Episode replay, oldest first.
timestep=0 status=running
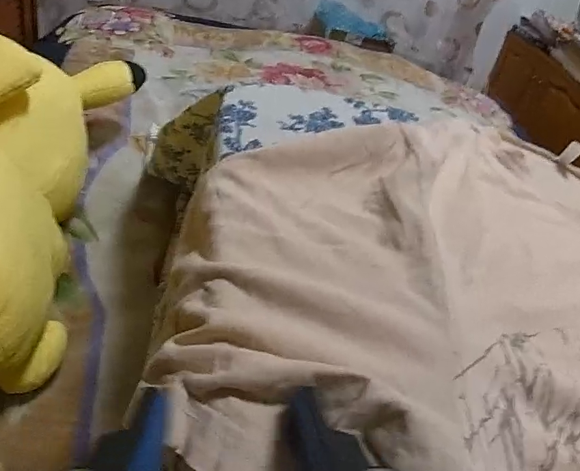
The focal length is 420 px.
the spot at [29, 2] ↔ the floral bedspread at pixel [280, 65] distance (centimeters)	67.3
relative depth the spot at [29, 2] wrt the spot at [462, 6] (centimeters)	-93.5
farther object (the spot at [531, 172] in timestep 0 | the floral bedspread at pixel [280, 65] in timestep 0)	floral bedspread at pixel [280, 65] in timestep 0
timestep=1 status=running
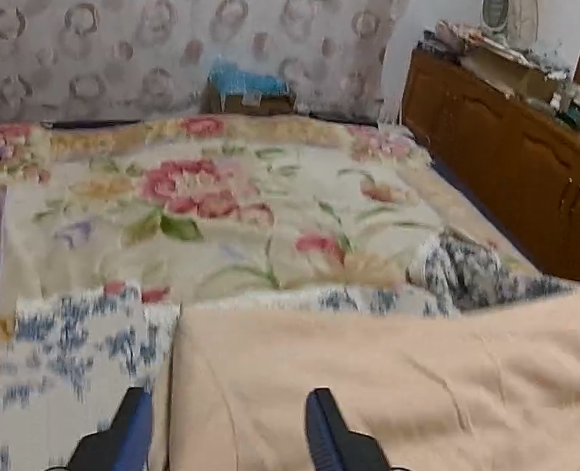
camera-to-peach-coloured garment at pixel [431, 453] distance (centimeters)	19.1
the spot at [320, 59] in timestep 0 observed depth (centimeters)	115.0
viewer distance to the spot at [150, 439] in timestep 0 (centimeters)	8.5
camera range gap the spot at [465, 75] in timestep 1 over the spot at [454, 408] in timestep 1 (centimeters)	147.5
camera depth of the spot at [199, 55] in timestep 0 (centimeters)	99.2
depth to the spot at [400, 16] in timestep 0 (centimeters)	178.2
